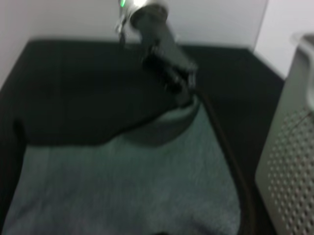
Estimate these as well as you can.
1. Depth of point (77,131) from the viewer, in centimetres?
47.7
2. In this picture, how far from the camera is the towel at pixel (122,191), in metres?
0.376
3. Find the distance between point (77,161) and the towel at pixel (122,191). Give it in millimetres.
86
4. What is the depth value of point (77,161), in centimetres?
41.6
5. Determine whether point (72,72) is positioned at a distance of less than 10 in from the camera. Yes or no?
no
